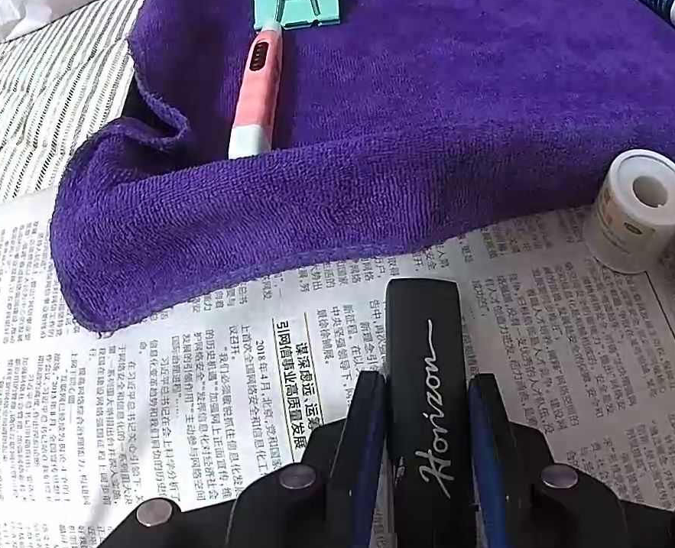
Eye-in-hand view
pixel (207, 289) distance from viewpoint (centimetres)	14.7
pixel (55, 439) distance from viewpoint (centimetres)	12.9
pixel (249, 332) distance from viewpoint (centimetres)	14.1
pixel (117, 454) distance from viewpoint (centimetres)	12.6
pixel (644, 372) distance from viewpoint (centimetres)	11.7
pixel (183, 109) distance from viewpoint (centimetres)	16.0
